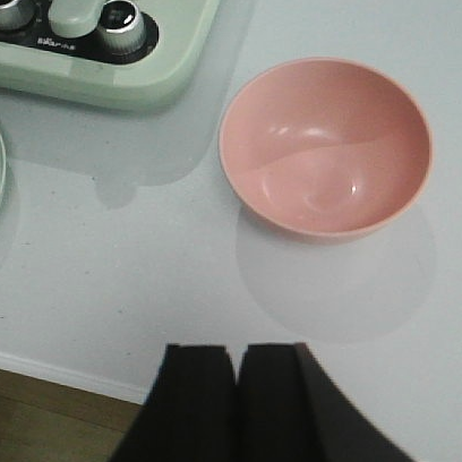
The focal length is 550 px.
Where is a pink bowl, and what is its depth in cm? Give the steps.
Location: (326, 142)
Endpoints: (232, 102), (418, 195)
Span in the image = sqrt((418 - 232)^2 + (195 - 102)^2) = 208 px
Actual span: about 13.7 cm
Distance from the camera = focal length * actual span / span in the image = 550 * 13.7 / 208 = 36.2 cm
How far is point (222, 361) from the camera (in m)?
0.10
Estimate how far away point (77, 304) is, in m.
0.37
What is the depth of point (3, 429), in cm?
115.6
